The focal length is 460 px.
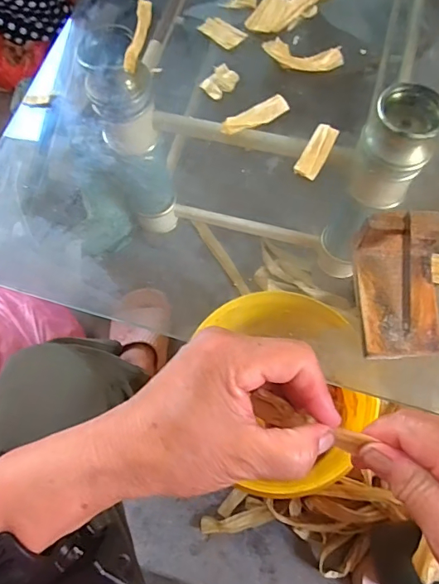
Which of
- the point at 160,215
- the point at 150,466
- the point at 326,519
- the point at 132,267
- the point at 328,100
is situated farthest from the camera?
the point at 132,267

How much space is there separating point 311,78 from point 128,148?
0.251m

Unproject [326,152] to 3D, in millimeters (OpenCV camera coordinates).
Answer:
(105, -136, 452)

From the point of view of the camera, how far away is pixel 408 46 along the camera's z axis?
0.617 meters

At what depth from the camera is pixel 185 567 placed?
74.2 centimetres

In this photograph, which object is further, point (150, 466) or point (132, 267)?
point (132, 267)

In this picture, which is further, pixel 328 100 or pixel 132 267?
pixel 132 267

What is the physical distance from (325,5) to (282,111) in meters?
0.164

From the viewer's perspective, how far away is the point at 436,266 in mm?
405

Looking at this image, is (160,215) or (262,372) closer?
(262,372)

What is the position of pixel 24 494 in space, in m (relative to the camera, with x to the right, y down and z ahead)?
(-0.089, 0.093, 0.212)

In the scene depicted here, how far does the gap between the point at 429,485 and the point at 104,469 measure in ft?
0.491

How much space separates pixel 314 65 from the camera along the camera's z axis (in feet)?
1.592

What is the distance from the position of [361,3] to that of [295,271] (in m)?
0.460

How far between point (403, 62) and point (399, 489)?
590 millimetres

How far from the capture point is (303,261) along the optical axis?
0.902 meters

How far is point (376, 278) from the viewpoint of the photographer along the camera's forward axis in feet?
1.269

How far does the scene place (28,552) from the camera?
8.63 inches

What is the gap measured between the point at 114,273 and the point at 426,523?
0.738 metres

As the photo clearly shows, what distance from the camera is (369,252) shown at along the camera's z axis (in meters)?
0.394

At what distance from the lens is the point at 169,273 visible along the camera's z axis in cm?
91.0

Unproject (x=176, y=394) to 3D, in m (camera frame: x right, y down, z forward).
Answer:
(-0.020, 0.047, 0.213)

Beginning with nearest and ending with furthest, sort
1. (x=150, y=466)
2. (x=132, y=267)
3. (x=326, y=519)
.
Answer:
(x=150, y=466), (x=326, y=519), (x=132, y=267)
